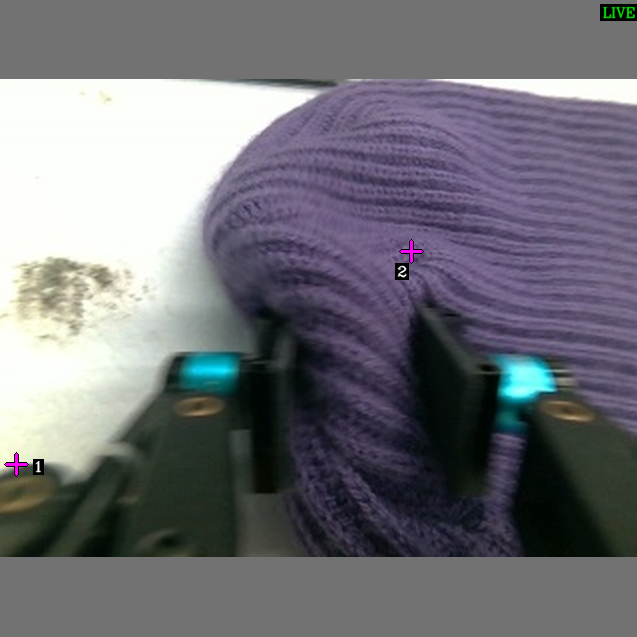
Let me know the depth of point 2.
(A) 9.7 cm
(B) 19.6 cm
A
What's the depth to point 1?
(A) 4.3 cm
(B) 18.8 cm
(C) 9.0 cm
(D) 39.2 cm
C
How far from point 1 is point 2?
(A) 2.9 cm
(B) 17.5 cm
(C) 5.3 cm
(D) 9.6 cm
D
